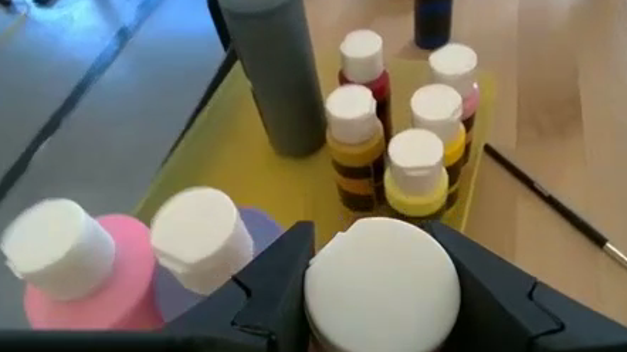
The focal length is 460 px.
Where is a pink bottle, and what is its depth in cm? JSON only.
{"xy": [65, 263], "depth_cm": 14.3}
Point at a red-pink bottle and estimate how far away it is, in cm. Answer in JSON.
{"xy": [380, 293], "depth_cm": 7.9}
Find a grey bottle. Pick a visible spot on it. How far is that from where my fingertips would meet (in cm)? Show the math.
Where the fingertips would meet: pixel (367, 242), depth ≈ 11.0 cm
Grey bottle: pixel (271, 44), depth ≈ 27.8 cm
Forward = object depth - fingertip depth = 27.8 - 11.0 = 16.8 cm
Right of the fingertips ≈ -4.2 cm
Down from the fingertips ≈ -9.0 cm
Total distance = √(forward² + right² + down²) = √(16.8² + (-4.2)² + (-9.0)²) = 19.5 cm
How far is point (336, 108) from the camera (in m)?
0.251
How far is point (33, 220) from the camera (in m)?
0.147
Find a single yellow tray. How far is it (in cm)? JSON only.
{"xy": [196, 145], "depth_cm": 33.0}
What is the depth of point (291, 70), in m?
0.297
